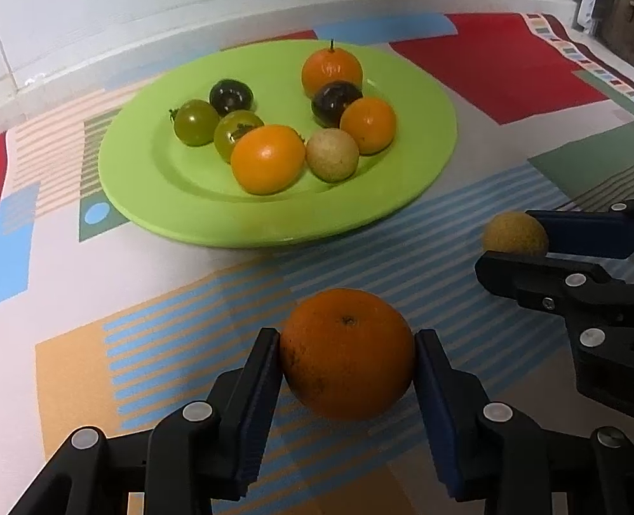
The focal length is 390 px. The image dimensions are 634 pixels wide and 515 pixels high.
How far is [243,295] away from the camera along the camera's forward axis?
16.5 centimetres

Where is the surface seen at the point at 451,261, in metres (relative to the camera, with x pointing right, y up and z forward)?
(0.061, -0.002, 0.171)

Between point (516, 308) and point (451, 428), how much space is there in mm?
100

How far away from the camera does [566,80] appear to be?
297 mm

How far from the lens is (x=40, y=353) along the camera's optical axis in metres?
0.147

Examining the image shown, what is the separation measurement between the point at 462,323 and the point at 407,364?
2.20 inches

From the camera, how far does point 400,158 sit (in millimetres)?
198

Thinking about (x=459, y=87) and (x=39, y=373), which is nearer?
(x=39, y=373)

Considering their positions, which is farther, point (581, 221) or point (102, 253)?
point (102, 253)

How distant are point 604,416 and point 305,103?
0.249 metres

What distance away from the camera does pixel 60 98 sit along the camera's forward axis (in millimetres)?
261

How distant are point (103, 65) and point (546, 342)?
14.22 inches

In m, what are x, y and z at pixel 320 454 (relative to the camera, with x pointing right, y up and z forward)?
(0.000, -0.068, 0.123)

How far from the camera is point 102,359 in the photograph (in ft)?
0.481

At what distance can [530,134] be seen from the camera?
234 mm

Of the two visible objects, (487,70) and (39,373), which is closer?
(39,373)

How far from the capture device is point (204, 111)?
21.4 cm
